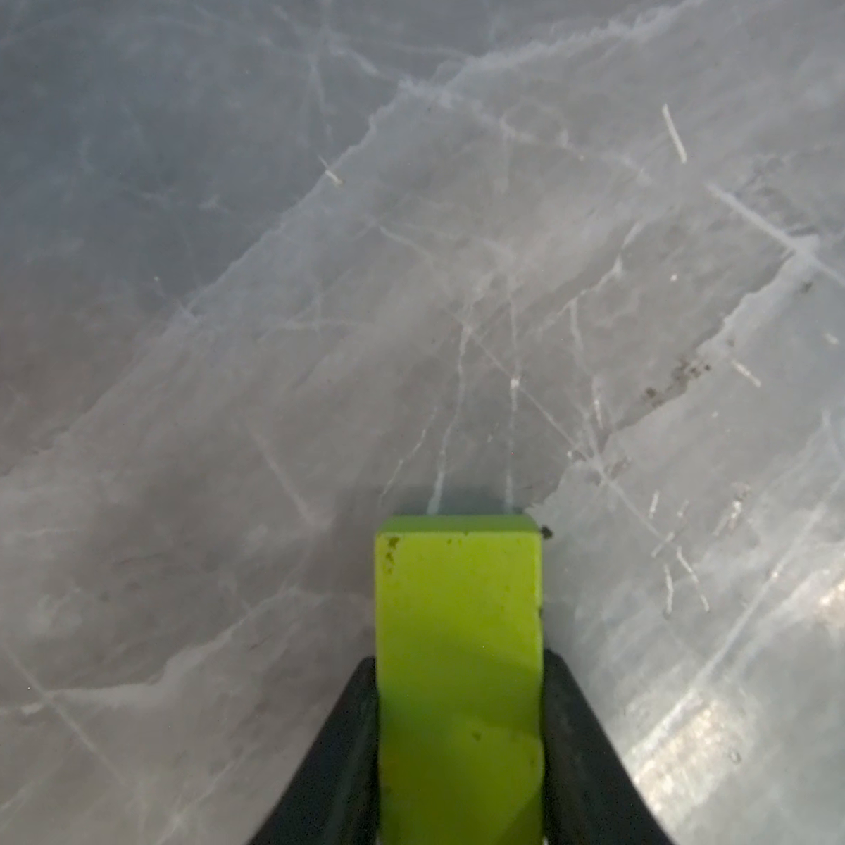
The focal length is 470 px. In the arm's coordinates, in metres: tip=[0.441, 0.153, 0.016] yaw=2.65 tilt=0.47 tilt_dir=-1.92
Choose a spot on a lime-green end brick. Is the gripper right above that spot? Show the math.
Lime-green end brick: at (460, 657)
Going straight down, the gripper lands at: (466, 683)
Offset right in the picture ≈ 0.000 m
Offset up in the picture ≈ 0.010 m
Picture right, in the arm's axes = (cos(yaw), sin(yaw)) = (cos(2.65), sin(2.65)) = (-0.882, 0.472)
Picture up, in the arm's axes = (-sin(yaw), cos(yaw)) = (-0.472, -0.882)
Move = offset right × picture right + offset up × picture up = 0.000 × (-0.882, 0.472) + 0.010 × (-0.472, -0.882) = (-0.005, -0.009) m
New position = tip + move = (0.441, 0.153) + (-0.005, -0.009) = (0.436, 0.144) m
Length of the move = √((-0.005)² + (-0.009)²) = 0.010 m
Lined up (within 0.02 m)? 0.010 < 0.02, so yes
